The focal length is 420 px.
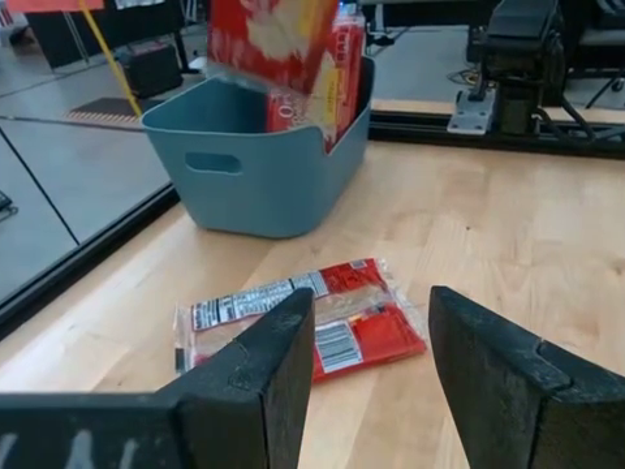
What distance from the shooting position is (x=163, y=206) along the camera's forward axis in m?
0.501

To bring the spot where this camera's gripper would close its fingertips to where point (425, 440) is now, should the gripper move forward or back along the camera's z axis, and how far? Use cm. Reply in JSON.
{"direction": "forward", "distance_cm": 13.3}

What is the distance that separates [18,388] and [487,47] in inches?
22.49

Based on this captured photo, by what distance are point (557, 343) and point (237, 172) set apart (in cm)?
29.2

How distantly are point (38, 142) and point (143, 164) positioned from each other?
1.164 m

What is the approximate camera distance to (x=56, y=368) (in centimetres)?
32.2

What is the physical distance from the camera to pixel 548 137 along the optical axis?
0.516 meters

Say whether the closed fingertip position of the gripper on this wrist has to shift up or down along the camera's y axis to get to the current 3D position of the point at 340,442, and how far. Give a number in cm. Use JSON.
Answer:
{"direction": "down", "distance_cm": 10.3}

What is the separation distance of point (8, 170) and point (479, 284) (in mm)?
3379

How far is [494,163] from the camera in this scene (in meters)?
0.513

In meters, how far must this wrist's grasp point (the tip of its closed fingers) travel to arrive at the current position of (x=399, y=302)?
0.221

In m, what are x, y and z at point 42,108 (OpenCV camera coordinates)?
(-2.373, -1.106, 3.822)

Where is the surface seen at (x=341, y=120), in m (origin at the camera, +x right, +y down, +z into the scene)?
(0.035, -0.133, 0.491)

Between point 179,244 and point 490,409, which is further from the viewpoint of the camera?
point 179,244

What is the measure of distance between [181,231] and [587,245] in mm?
402

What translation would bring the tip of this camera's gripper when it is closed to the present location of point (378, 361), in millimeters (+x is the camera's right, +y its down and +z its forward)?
(29, 66, 175)

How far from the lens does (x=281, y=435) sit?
71 mm

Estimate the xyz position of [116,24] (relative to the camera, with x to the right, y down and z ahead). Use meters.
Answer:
(-1.844, -1.985, 4.069)

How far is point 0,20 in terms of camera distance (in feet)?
14.977

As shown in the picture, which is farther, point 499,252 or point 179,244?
point 179,244

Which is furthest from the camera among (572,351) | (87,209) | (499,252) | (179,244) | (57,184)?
(57,184)

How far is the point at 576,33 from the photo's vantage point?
2.323 ft

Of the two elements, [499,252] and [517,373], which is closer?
[517,373]

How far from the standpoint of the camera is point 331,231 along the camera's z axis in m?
0.433

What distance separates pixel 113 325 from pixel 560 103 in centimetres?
56.6

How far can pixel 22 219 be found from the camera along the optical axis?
2.327 m

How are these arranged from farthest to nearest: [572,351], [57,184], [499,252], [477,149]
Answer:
[57,184] → [477,149] → [499,252] → [572,351]
